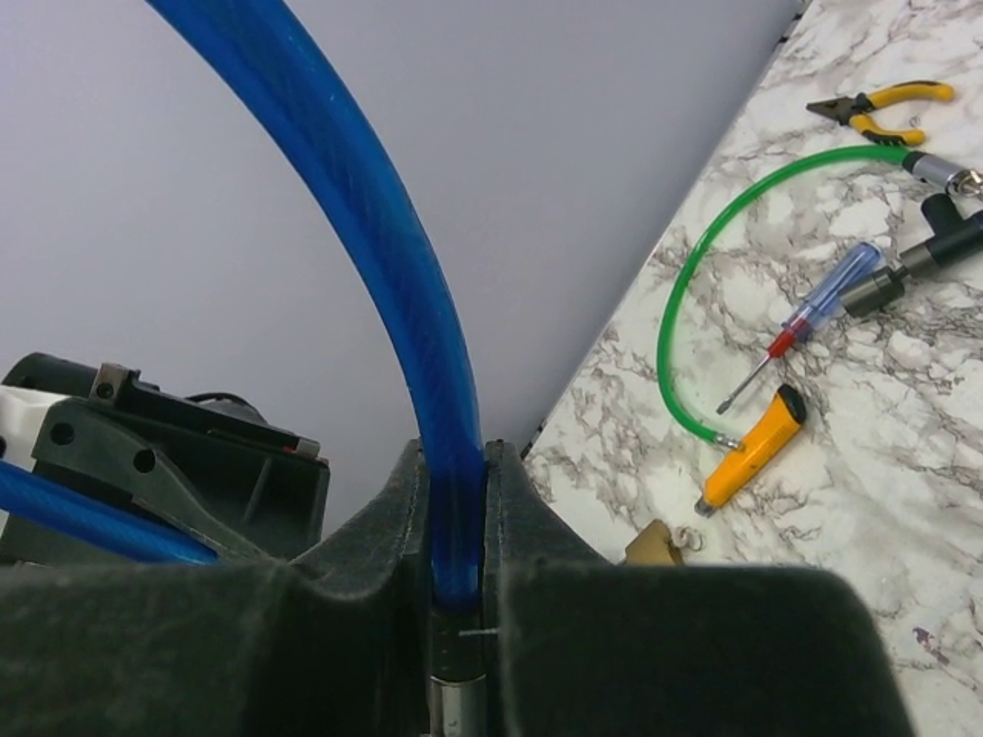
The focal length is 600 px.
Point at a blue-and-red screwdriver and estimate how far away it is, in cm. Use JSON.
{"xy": [862, 260], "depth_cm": 50.5}
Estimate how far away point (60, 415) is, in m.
0.209
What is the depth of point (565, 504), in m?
0.757
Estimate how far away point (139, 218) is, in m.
0.670
